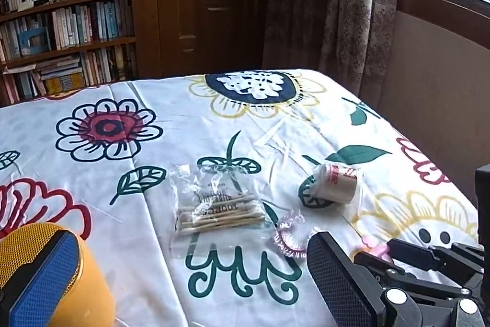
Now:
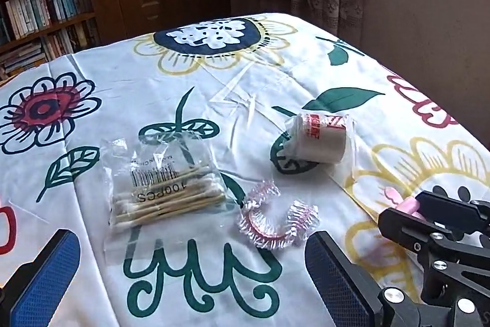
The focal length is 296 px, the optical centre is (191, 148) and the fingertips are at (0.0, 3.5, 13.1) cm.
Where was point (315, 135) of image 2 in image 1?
[334, 181]
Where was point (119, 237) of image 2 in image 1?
[183, 238]
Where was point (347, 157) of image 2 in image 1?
[355, 200]
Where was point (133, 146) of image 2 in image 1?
[194, 172]
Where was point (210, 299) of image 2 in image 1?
[250, 288]
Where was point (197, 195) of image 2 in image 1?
[244, 215]
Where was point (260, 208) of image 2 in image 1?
[290, 229]
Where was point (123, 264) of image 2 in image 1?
[185, 259]
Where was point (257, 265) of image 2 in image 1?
[284, 268]
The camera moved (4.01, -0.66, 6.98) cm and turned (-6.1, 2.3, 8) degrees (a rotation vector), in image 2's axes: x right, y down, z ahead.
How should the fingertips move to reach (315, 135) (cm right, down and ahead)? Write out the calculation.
In image 1: (334, 181)
Lens distortion: too large to triangulate
Depth by eye ≈ 20.1 cm
Right of the camera ≈ 9.0 cm
Down from the camera ≈ -0.9 cm
Offset = (right, down, depth) - fingertips = (9.0, -0.9, 20.1) - (0.0, 3.5, 13.1) = (9.0, -4.4, 7.0) cm
Would closing now pinch that exact spot? no
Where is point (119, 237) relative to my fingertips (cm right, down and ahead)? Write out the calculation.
In image 1: (183, 238)
Lens distortion: small
With the camera's turn undone = (183, 238) rotated by (6.1, -2.3, -8) degrees = (182, 206)
Parallax in x = 182 - 119 = 63 px
Pixels from centre = 182 - 191 = -9 px
Depth = (focal length * move right - pixels from centre * move ahead) / parallax = (296 * 4.01 - (-9) * 6.98) / 63 = (1186.96 - (-62.82)) / 63 = 1249.78 / 63 = 19.8 cm
Right of the camera ≈ -5.1 cm
Down from the camera ≈ 6.2 cm
Offset = (right, down, depth) - fingertips = (-5.1, 6.2, 19.8) - (0.0, 3.5, 13.1) = (-5.1, 2.7, 6.7) cm
Would closing now pinch that exact spot? no
